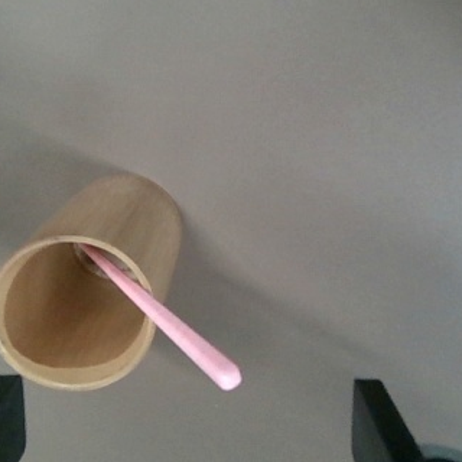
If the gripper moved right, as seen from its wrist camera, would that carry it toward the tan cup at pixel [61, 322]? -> no
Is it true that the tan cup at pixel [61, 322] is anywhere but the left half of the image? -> no
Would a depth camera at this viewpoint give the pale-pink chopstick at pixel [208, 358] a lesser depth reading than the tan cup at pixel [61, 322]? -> yes
